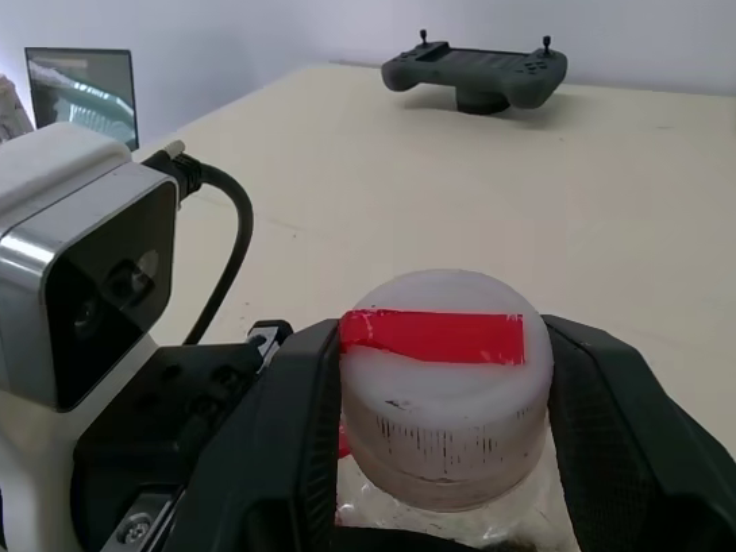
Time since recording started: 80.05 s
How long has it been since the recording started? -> It has been 80.05 s since the recording started.
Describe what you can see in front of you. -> Your dark gripper fingers are holding a bottle by its whitish cap, which has a strip of red tape on it. A silver and white camera-like device with a black front and a cable is on the left. Behind them is a pale tabletop with a dark controller near the back, and a dark screen stands at the far left.
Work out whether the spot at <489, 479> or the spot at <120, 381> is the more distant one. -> The spot at <120, 381>.
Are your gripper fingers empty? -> No, they are holding a bottle by its cap.
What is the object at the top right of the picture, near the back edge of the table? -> It is a dark handheld controller with two small joysticks on top.
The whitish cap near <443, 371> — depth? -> 0.085 m.
